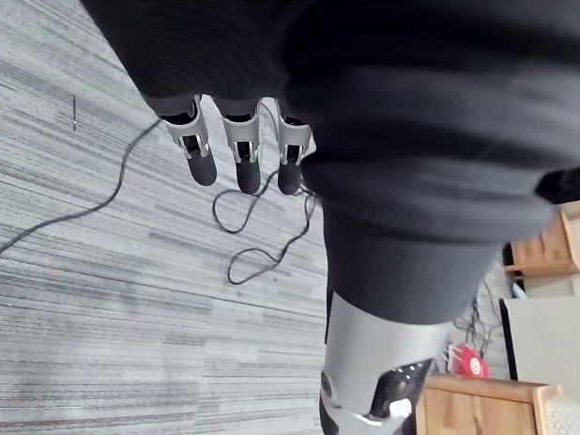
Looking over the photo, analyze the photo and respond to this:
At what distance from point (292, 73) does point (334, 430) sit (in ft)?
0.360

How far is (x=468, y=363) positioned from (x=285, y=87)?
64.95 inches

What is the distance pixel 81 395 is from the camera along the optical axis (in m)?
0.495

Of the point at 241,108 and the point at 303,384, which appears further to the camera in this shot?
the point at 303,384

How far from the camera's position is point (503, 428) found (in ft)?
2.602

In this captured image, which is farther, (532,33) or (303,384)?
(303,384)

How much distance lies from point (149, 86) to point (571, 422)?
3.927 ft

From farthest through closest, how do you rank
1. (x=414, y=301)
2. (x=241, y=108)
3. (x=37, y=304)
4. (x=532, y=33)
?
(x=37, y=304) → (x=241, y=108) → (x=414, y=301) → (x=532, y=33)

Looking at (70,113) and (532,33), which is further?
(70,113)

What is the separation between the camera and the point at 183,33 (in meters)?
0.063

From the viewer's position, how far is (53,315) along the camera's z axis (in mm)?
501

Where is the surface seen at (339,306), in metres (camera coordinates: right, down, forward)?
(0.013, 0.025, 0.076)

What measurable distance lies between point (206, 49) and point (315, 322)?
906mm

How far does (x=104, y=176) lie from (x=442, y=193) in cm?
70.1

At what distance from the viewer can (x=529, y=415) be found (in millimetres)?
759

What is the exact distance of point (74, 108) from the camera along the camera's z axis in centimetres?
60.2

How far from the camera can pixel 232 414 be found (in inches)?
25.56

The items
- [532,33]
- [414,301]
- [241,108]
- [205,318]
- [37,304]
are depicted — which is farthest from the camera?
[205,318]

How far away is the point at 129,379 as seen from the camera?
1.784 feet

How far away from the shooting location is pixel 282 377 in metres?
0.758

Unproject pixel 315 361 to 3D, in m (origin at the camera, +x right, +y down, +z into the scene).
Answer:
(0.077, 0.444, 0.846)

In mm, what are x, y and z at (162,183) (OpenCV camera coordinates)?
(-303, -78, 678)

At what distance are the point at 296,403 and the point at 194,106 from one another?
864mm
